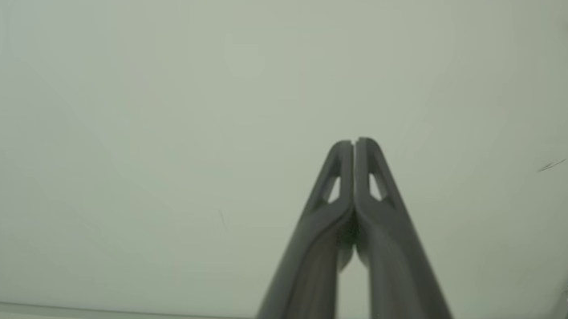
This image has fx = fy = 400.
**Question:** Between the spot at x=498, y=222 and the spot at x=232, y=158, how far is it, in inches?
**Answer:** Around 22.9 inches

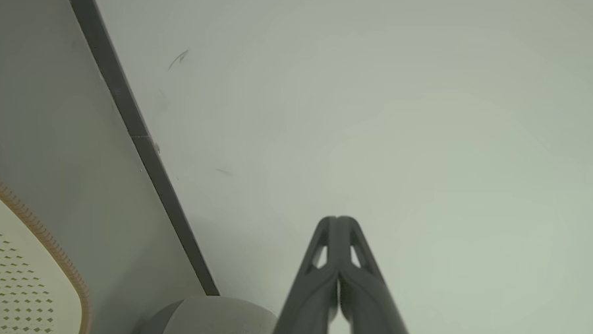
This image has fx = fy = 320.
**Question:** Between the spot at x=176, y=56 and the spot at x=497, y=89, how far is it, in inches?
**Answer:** Around 25.9 inches

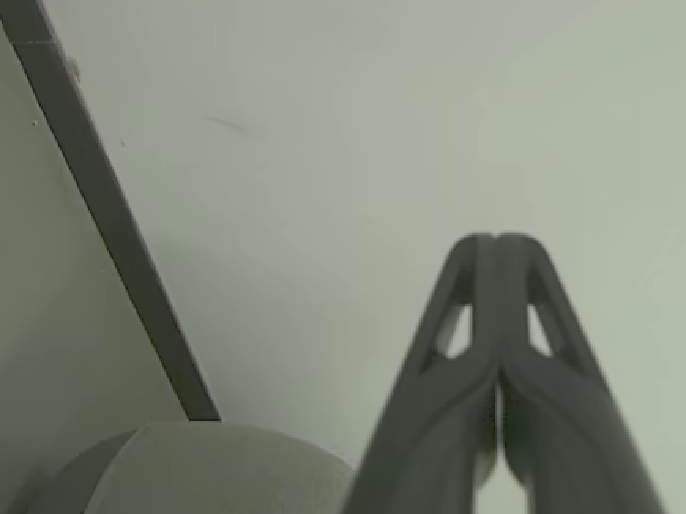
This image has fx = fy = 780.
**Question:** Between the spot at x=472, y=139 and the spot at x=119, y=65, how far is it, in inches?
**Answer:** Around 14.1 inches

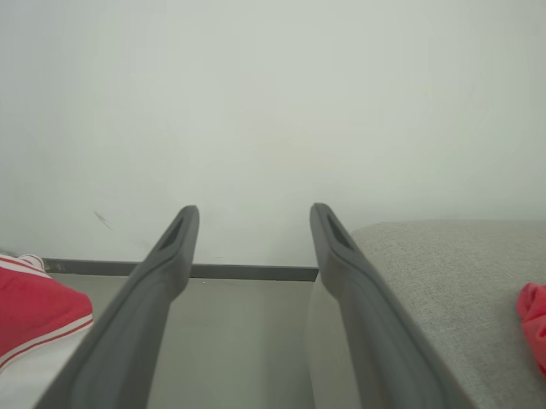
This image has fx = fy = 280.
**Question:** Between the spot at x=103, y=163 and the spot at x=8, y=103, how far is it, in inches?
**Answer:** Around 8.7 inches

